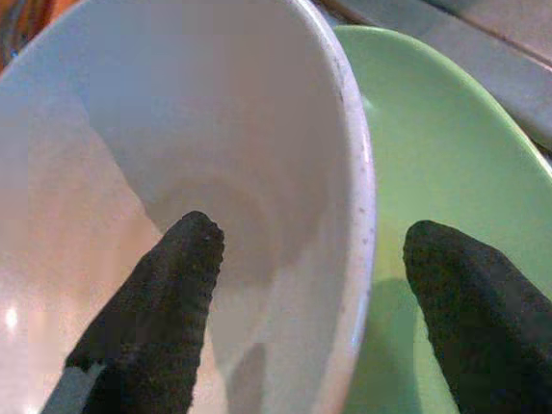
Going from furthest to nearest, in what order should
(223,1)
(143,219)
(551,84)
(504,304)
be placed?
(143,219)
(551,84)
(223,1)
(504,304)

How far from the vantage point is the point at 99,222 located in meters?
0.16

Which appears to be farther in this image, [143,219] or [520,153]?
[143,219]

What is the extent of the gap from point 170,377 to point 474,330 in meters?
0.06

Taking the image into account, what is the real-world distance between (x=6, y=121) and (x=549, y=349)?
0.572 feet

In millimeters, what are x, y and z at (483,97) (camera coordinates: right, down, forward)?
(65, -34, 120)

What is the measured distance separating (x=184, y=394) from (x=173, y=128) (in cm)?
10.2

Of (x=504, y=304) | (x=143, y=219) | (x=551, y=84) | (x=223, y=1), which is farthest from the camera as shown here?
(x=143, y=219)

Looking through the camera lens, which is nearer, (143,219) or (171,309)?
(171,309)

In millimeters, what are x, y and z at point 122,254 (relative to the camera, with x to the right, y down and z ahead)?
(-65, 20, 165)

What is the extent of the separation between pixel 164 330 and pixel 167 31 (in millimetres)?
99

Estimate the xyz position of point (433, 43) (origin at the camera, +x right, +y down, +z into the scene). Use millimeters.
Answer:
(61, -63, 149)

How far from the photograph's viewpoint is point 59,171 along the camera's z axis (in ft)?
0.51

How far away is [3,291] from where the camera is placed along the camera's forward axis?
0.488ft

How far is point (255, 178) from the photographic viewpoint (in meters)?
0.14

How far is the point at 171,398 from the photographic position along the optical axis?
0.225 ft

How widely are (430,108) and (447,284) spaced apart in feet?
0.23

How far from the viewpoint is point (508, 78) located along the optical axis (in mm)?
133

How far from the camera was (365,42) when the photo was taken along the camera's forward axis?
0.14 m

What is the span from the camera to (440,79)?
127 millimetres

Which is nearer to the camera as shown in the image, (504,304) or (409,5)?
(504,304)

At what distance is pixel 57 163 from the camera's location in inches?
6.07
